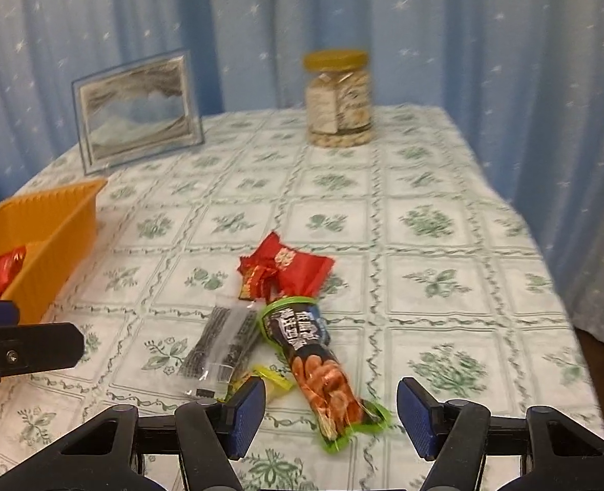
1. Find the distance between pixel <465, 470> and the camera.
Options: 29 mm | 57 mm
57 mm
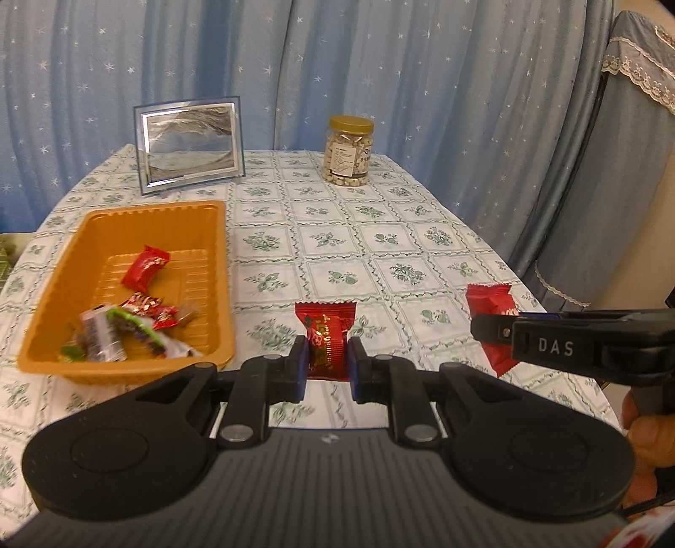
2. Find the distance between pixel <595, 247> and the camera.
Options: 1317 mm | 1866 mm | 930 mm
930 mm
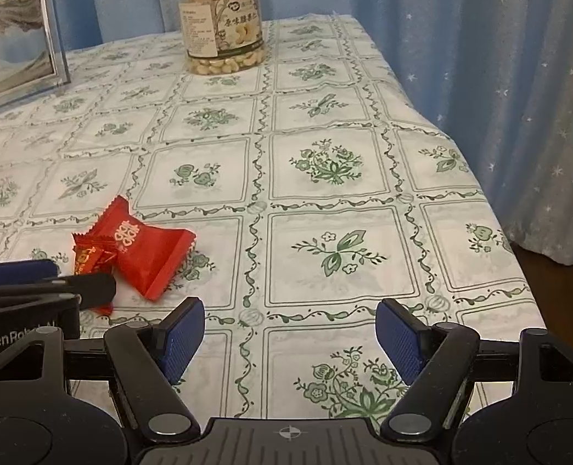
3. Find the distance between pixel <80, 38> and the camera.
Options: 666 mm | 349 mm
666 mm
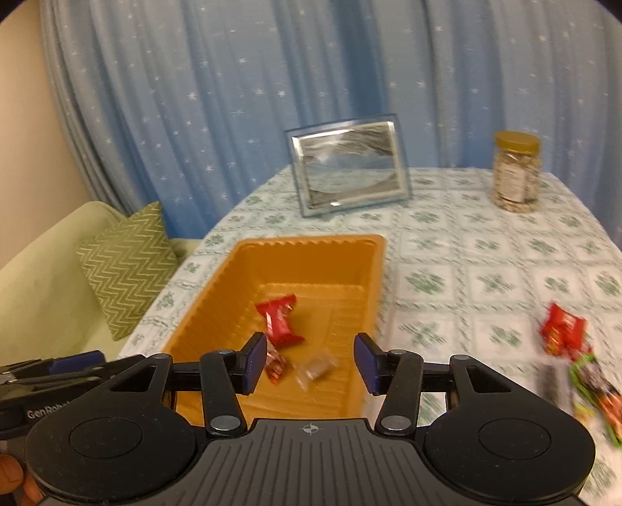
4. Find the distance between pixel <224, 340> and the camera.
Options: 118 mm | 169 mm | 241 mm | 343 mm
343 mm
